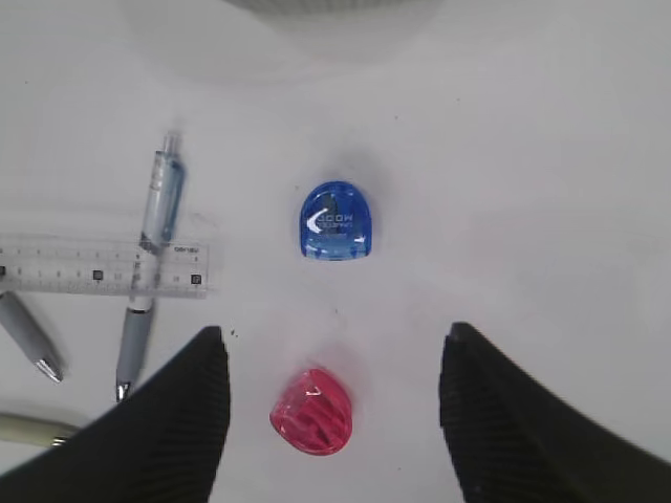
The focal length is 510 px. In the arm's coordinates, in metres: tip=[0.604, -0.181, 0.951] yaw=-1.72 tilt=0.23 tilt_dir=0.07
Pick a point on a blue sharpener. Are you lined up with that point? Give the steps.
Blue sharpener: at (336, 221)
Where the gripper would land: (341, 227)
Offset right in the image ≈ -0.003 m
Offset up in the image ≈ 0.004 m
Image right, in the arm's axes = (cos(yaw), sin(yaw)) = (cos(-1.72), sin(-1.72)) = (-0.149, -0.989)
Image up, in the arm's axes = (-sin(yaw), cos(yaw)) = (0.989, -0.149)
Move = offset right × image right + offset up × image up = -0.003 × (-0.149, -0.989) + 0.004 × (0.989, -0.149) = (0.004, 0.002) m
New position = tip + move = (0.604, -0.181) + (0.004, 0.002) = (0.608, -0.179) m
Distance to move = √(0.004² + 0.002²) = 0.004 m
Lined up (within 0.02 m)? 0.004 < 0.02, so yes
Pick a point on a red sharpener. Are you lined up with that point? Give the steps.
Red sharpener: at (314, 410)
Where the gripper would land: (341, 227)
Offset right in the image ≈ -0.014 m
Offset up in the image ≈ -0.096 m
Image right, in the arm's axes = (cos(yaw), sin(yaw)) = (cos(-1.72), sin(-1.72)) = (-0.149, -0.989)
Image up, in the arm's axes = (-sin(yaw), cos(yaw)) = (0.989, -0.149)
Move = offset right × image right + offset up × image up = -0.014 × (-0.149, -0.989) + (-0.096) × (0.989, -0.149) = (-0.093, 0.028) m
New position = tip + move = (0.604, -0.181) + (-0.093, 0.028) = (0.511, -0.153) m
Distance to move = √((-0.093)² + 0.028²) = 0.097 m
Lined up (within 0.02 m)? 0.097 ≥ 0.02, so no
